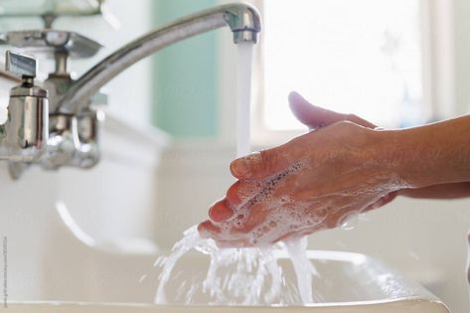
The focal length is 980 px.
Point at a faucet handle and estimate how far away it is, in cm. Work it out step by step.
Pixel: (21, 65)
Endpoints: (5, 56), (36, 73)
Size in pixels = √((36 - 5)² + (73 - 56)²) = 35 px
Physical size ≈ 3.5 cm
Distance = focal length × physical size / size in pixels = 980 × 3.5 / 35 = 98.0 cm
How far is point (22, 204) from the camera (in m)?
1.251
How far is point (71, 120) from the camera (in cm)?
119.7
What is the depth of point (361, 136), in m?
1.043
